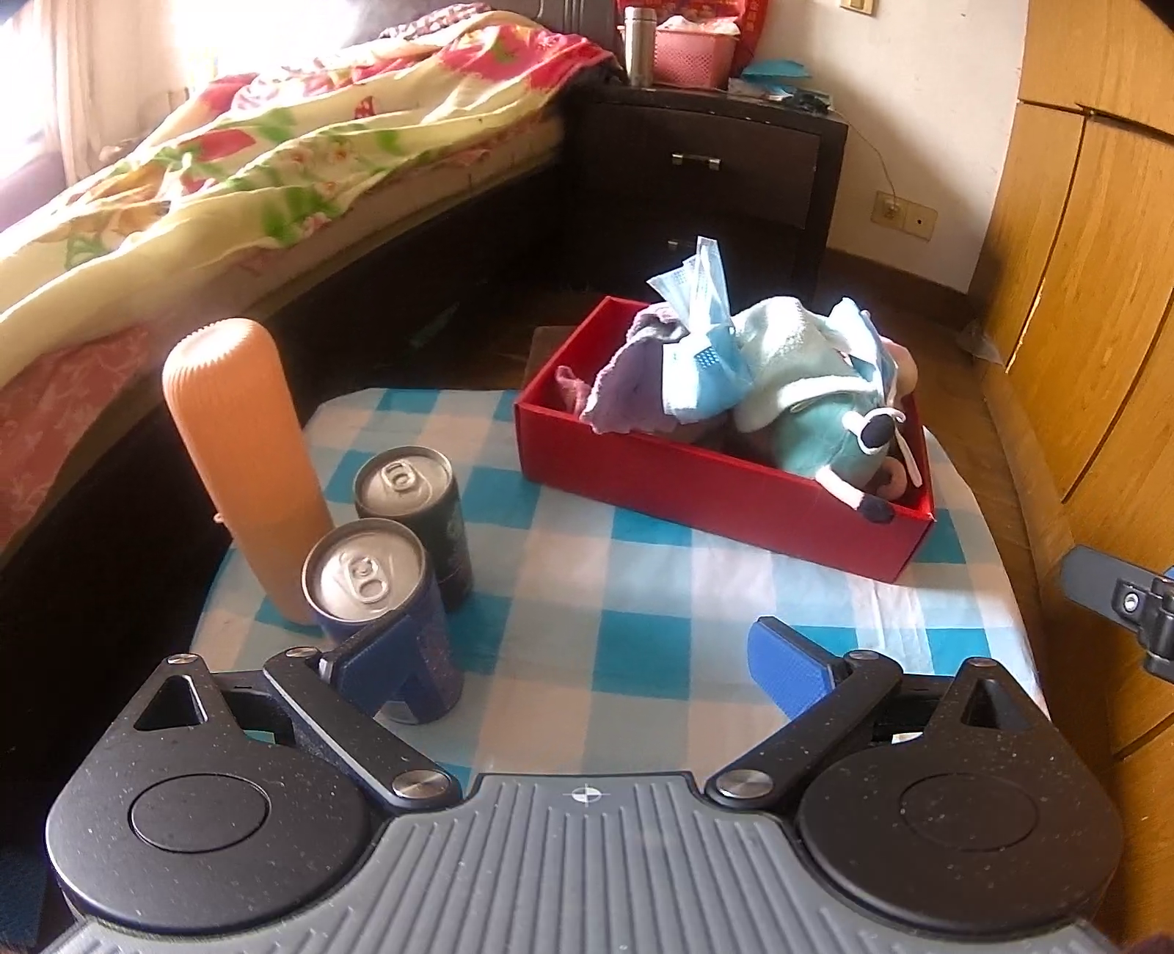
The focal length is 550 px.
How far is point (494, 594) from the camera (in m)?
0.331
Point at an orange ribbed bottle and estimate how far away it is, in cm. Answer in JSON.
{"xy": [226, 392], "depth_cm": 18.6}
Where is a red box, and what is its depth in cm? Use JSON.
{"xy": [723, 494], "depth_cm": 33.8}
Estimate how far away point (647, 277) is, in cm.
110.2
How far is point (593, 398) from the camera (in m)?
0.316
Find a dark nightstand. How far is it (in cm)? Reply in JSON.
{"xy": [666, 166], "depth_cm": 90.5}
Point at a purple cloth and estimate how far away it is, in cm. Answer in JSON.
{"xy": [625, 398], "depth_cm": 32.2}
